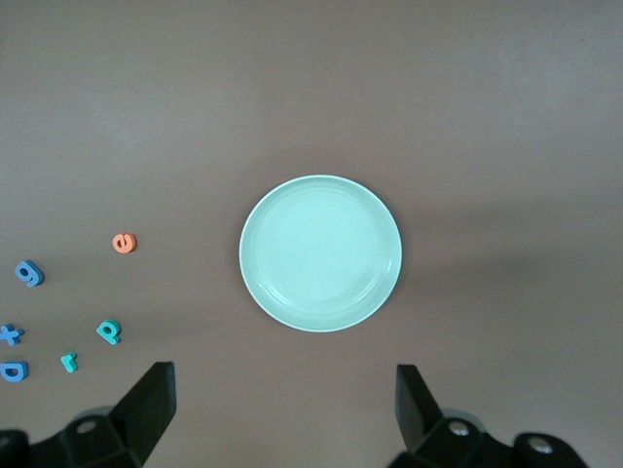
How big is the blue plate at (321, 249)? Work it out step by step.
Real size ~ 19.9 cm
Edge pixels: (239, 253), (401, 253)
Size in pixels = 401 - 239 = 162 px
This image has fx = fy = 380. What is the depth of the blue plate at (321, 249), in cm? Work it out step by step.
Depth = focal length * real size / size in pixels = 380 * 19.9 / 162 = 46.7 cm
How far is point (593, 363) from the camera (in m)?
0.51
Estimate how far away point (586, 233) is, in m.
0.47
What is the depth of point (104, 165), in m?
0.47
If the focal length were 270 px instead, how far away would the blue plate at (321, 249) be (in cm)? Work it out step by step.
Depth = focal length * real size / size in pixels = 270 * 19.9 / 162 = 33.2 cm
